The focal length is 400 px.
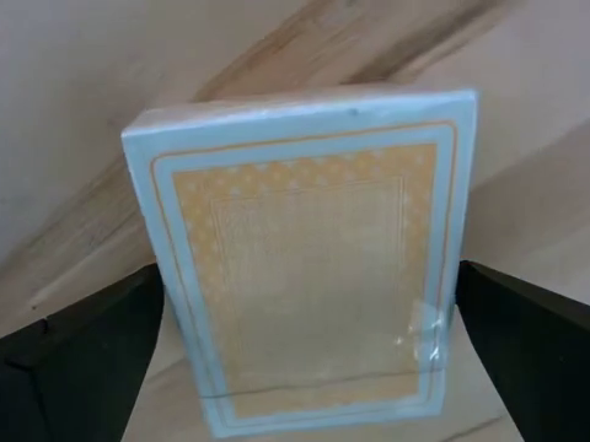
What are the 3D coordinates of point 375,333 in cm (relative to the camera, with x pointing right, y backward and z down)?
(2.0, -9.8, 2.7)

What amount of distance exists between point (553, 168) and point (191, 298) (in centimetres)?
9.4

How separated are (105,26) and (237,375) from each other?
8.6 centimetres

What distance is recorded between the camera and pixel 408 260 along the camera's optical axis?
89 mm

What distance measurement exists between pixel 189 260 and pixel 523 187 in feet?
0.278

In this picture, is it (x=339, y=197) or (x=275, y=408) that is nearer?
(x=339, y=197)

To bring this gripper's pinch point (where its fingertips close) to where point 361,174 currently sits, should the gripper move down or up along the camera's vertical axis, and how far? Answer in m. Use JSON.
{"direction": "up", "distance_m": 0.027}

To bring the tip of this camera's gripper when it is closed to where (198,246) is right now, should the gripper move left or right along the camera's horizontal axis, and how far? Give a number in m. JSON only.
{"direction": "left", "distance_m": 0.028}

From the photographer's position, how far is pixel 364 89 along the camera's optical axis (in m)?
0.082

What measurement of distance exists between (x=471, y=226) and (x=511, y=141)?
0.078 ft

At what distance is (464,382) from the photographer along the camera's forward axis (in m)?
0.139

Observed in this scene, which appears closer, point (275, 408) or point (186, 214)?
point (186, 214)

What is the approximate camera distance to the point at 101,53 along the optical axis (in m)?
0.081

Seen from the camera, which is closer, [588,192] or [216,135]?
[216,135]

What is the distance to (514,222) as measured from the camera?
0.109m

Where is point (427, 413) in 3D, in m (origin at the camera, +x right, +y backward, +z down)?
(0.038, -0.115, 0.055)

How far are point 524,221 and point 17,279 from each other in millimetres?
138

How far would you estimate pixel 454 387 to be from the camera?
0.140 m

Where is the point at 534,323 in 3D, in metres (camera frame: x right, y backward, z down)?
(0.047, -0.080, 0.020)

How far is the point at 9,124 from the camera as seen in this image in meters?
0.087

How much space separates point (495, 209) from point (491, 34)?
43 mm

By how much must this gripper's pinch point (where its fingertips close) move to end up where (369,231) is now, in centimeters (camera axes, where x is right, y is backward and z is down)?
(0.8, 2.5, -1.6)

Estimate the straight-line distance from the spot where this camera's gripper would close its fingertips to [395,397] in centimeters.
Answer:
3.7

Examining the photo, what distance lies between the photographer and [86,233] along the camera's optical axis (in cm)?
10.1

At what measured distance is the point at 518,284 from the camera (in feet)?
0.299
